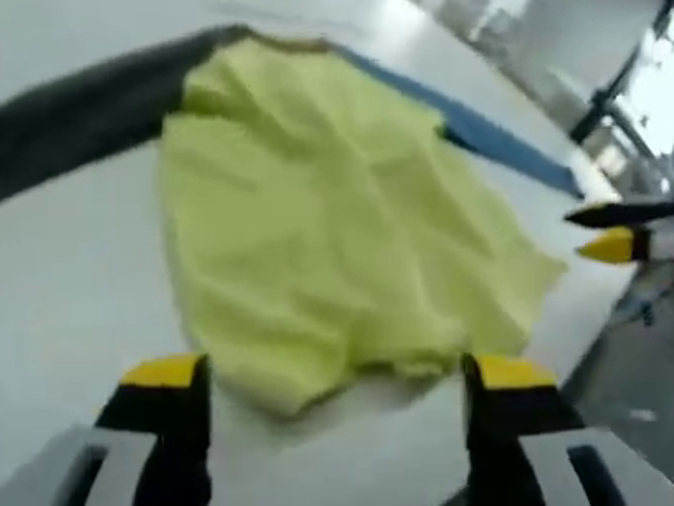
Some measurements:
Estimate depth: pixel <260, 162>.
Options: 46.1 cm | 23.1 cm

23.1 cm

Estimate depth: pixel <197, 305>.
Options: 73.0 cm | 15.9 cm | 34.1 cm

15.9 cm

Estimate depth: pixel <243, 225>.
Options: 19.6 cm | 9.6 cm

19.6 cm

Estimate depth: pixel <357, 134>.
Options: 16.4 cm | 28.3 cm

28.3 cm

Estimate depth: pixel <116, 311>.
Options: 14.3 cm | 10.1 cm

14.3 cm

